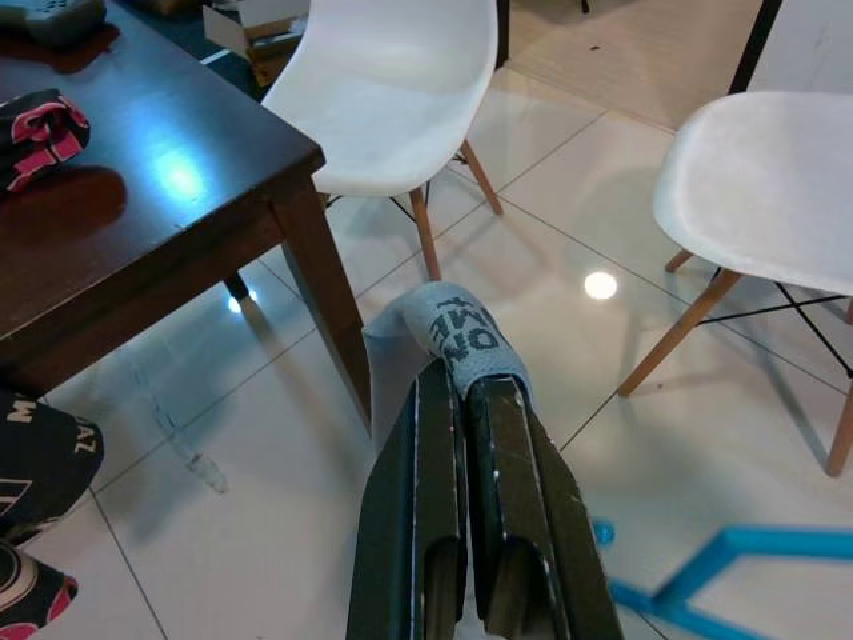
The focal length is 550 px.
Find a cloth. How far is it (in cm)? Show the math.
Position in the image: (43, 127)
Opposite edges: (44, 90), (44, 172)
Size in pixels = 172 - 90 = 82 px
True size ≈ 6.4 cm
Depth = focal length * true size / size in pixels = 550 * 6.4 / 82 = 42.9 cm
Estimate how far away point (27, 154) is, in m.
0.428
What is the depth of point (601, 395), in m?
1.016
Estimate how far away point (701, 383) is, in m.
1.017
